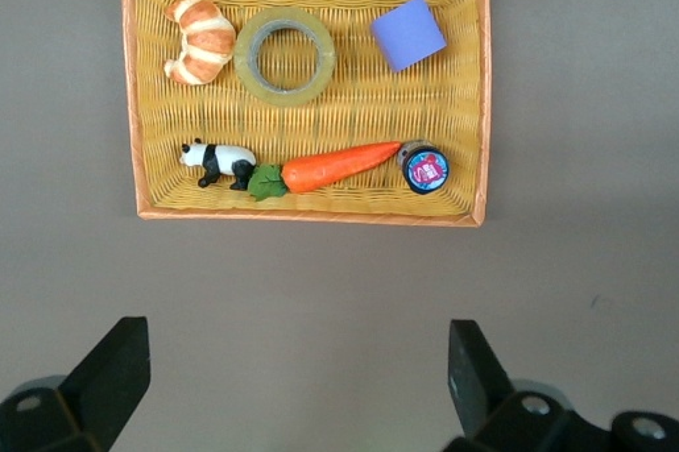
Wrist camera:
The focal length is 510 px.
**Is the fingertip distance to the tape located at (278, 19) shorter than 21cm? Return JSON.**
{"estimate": false}

